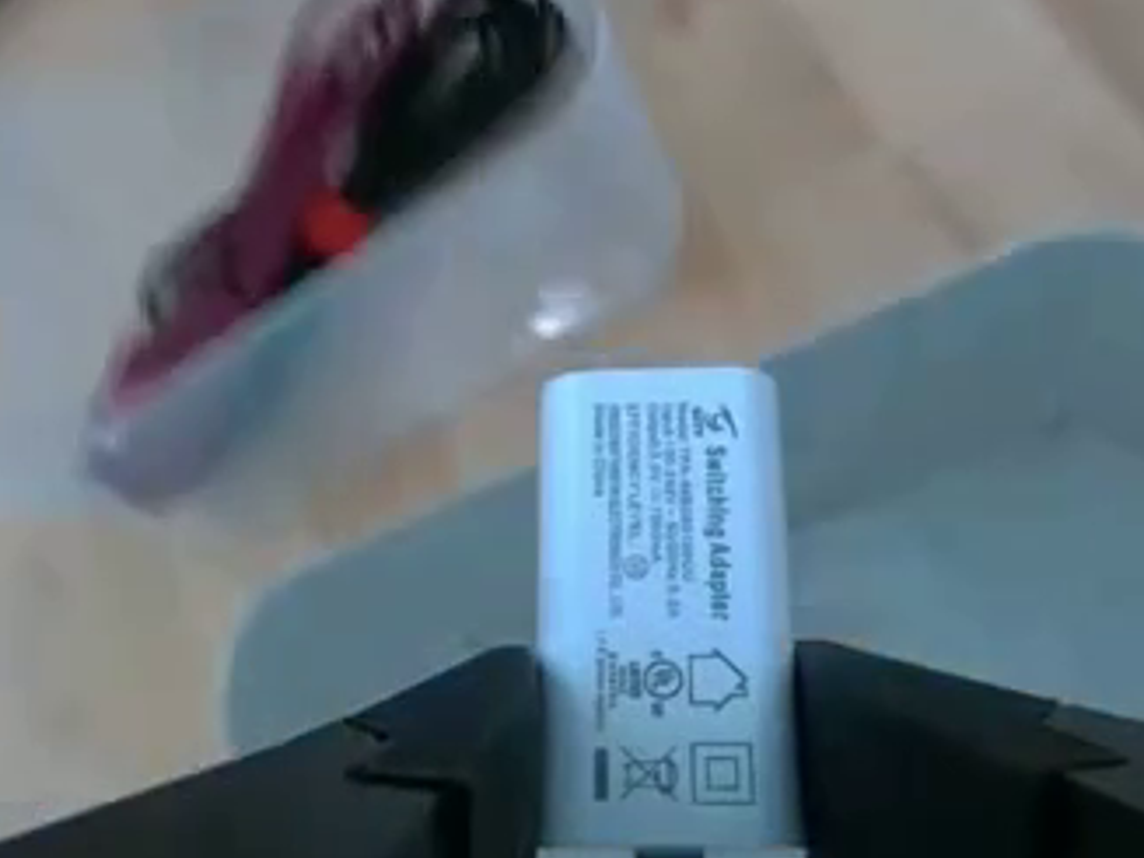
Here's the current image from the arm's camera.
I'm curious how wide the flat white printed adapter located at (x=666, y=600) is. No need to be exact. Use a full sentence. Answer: A grasp on the flat white printed adapter located at (x=666, y=600) requires a jaw opening of about 0.02 m.
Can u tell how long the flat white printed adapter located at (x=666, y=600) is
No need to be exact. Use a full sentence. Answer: The longest side of the flat white printed adapter located at (x=666, y=600) is approximately 0.04 m.
